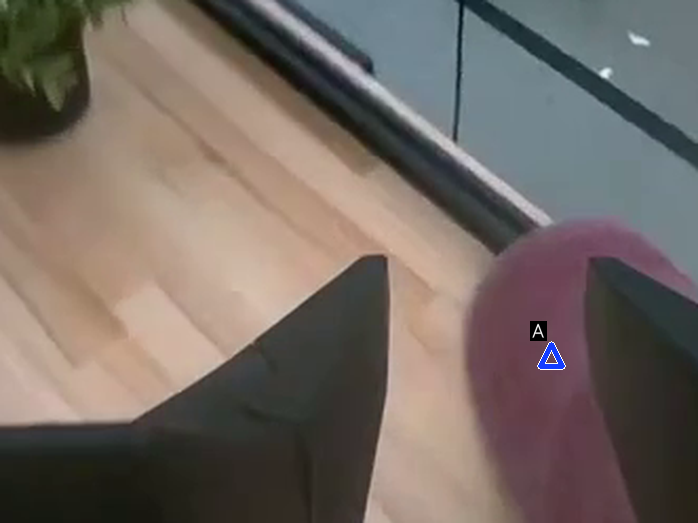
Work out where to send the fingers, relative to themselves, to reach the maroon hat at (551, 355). To get to the maroon hat at (551, 355): 1.7 inches right, 5.1 inches down and 6.4 inches forward.
